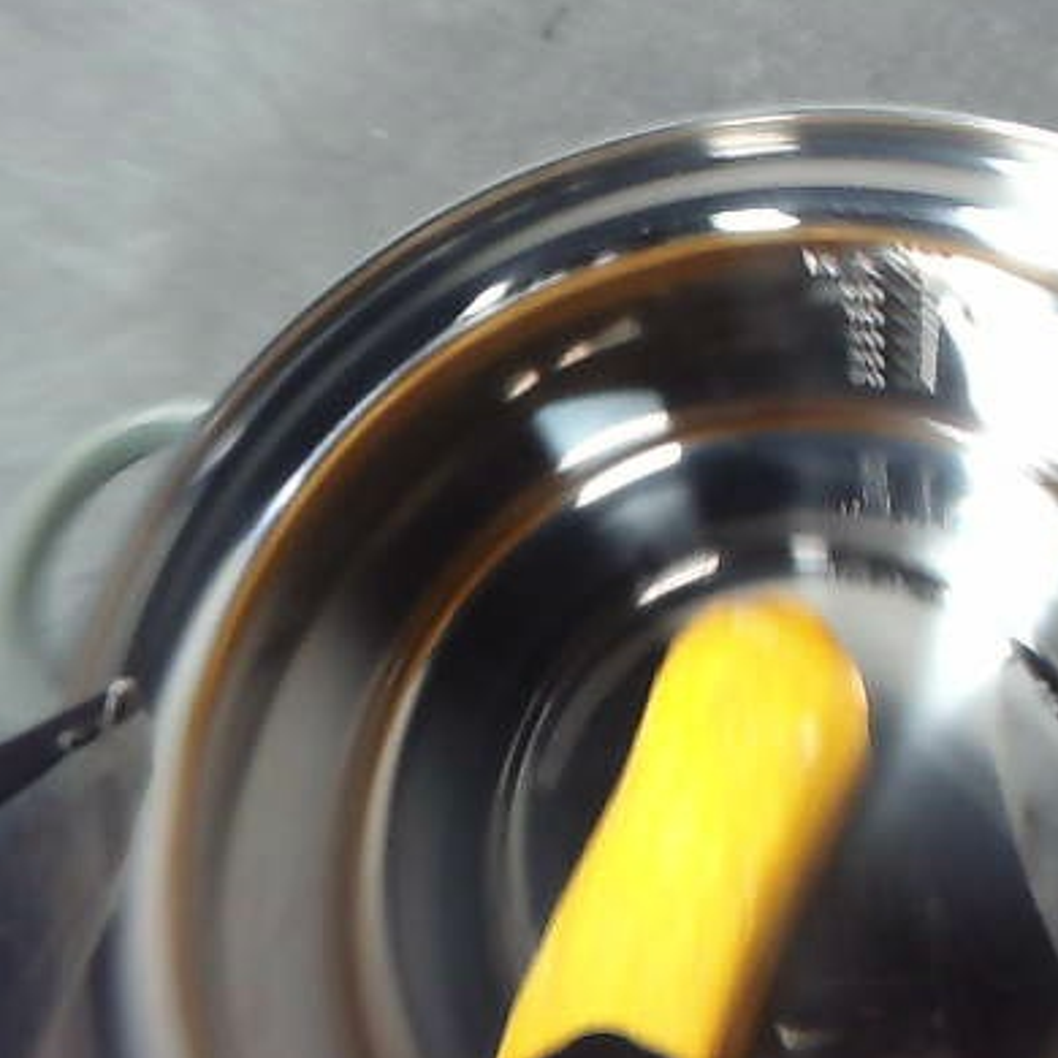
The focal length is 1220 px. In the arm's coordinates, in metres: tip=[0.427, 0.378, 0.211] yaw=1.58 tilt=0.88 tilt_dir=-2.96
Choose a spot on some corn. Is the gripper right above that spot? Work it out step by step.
Corn: pixel (693, 861)
Where the gripper would land: (690, 883)
Gap right in the picture ≈ 0.000 m
Gap up in the picture ≈ 0.003 m
Picture right, in the arm's axes = (cos(yaw), sin(yaw)) = (cos(1.58), sin(1.58)) = (-0.009, 1.000)
Picture up, in the arm's axes = (-sin(yaw), cos(yaw)) = (-1.000, -0.009)
Move = gap right × picture right + gap up × picture up = 0.000 × (-0.009, 1.000) + 0.003 × (-1.000, -0.009) = (-0.003, 0.000) m
Goal = tip + move = (0.427, 0.378) + (-0.003, 0.000) = (0.424, 0.378) m
Length of the move = √((-0.003)² + 0.000²) = 0.003 m
Lined up (within 0.02 m)? 0.003 < 0.02, so yes
